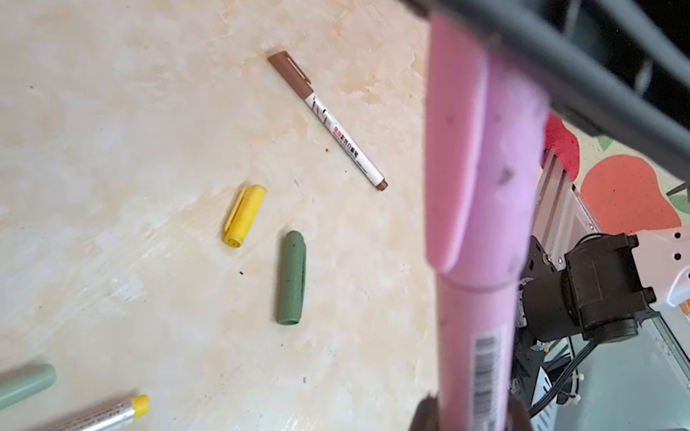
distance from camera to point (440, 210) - 6.5 cm.
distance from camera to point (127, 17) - 34.8 cm.
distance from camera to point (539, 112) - 5.5 cm.
